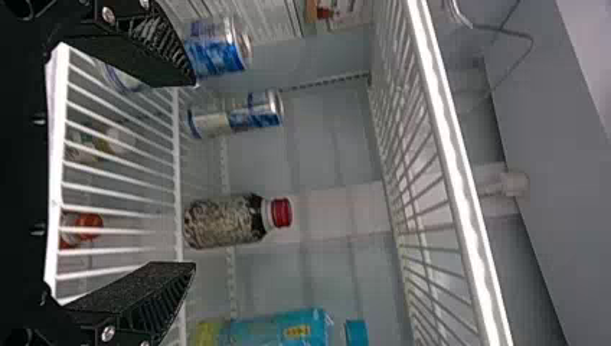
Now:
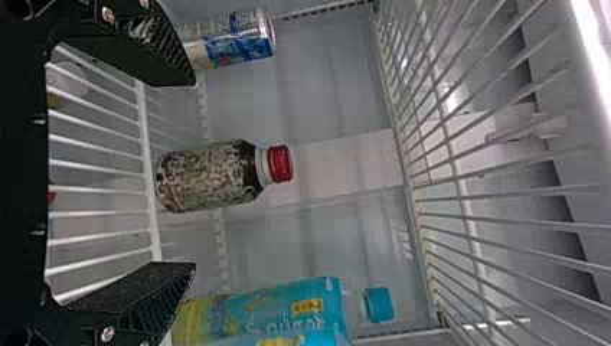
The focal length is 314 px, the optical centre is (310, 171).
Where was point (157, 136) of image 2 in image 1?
[188, 188]
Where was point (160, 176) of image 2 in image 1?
[187, 220]
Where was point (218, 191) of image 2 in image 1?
[231, 233]
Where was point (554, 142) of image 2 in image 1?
[519, 198]
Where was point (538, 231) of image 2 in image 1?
[509, 277]
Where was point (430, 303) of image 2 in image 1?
[412, 338]
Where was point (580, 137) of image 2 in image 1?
[537, 197]
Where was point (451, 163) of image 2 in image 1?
[414, 220]
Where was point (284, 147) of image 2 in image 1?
[285, 200]
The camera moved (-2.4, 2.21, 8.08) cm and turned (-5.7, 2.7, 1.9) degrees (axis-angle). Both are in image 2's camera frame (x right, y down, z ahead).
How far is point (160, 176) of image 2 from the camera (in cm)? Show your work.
Same point in image 1: (187, 220)
Lens distortion: small
Without the rotation = (187, 220) rotated by (5.7, -2.7, -1.9) degrees = (172, 193)
Parallax in y = 193 - 176 = 17 px
Pixels from centre = 193 - 171 = 22 px
Depth = (focal length · move down - pixels from centre · move ahead) / parallax = (314 · 2.21 - 22 · 8.08) / 17 = (693.94 - 177.76) / 17 = 516.18 / 17 = 30.4 cm
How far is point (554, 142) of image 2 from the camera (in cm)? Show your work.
Same point in image 1: (519, 198)
Lens distortion: small
Without the rotation = (519, 198) rotated by (5.7, -2.7, -1.9) degrees = (498, 160)
Parallax in x = 498 - 554 = -56 px
Pixels from centre = 498 - 310 = 188 px
Depth = (focal length · move right - pixels from centre · move ahead) / parallax = (314 · (-2.4) - 188 · 8.08) / (-56) = (-753.6 - 1519.04) / (-56) = -2272.64 / (-56) = 40.6 cm
